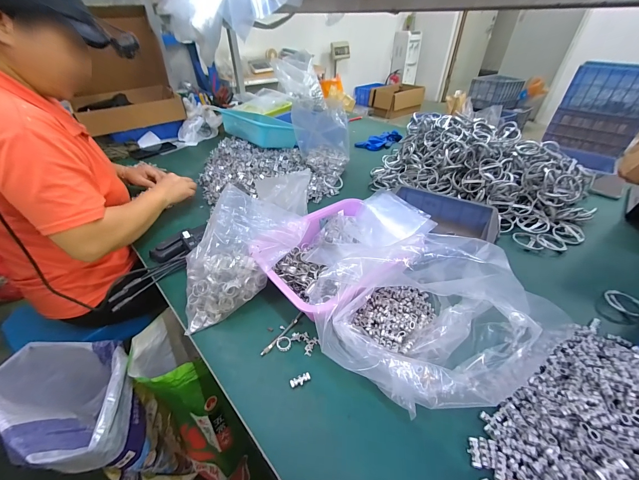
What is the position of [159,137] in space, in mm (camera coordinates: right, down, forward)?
(-654, -416, 1100)

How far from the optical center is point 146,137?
3.522 ft

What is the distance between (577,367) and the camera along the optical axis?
37.9 centimetres

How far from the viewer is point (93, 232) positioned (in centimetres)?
50.5

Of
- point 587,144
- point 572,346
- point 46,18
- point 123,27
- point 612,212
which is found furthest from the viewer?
point 587,144

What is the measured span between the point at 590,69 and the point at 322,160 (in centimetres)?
208.9

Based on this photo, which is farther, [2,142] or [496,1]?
[2,142]

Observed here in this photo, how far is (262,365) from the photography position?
0.421 m

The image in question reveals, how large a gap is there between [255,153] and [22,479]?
4.185ft

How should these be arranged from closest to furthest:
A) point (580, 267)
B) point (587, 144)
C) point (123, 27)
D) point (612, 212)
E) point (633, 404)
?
point (633, 404)
point (580, 267)
point (612, 212)
point (123, 27)
point (587, 144)

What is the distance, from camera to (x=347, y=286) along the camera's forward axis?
1.331 ft

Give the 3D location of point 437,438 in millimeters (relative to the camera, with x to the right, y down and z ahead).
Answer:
(152, 254, 345)

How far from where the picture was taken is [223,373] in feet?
1.340

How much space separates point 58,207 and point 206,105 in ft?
2.812

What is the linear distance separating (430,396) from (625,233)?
72.3cm

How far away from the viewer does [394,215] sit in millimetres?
585

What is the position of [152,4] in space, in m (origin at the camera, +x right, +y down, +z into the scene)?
(-0.613, -0.861, 0.989)

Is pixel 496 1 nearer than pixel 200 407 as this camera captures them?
Yes

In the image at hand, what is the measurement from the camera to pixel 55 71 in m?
0.533

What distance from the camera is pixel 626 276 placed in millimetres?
546

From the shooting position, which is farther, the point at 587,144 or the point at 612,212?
the point at 587,144

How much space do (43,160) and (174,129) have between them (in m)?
0.754

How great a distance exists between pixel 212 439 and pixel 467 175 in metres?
0.904
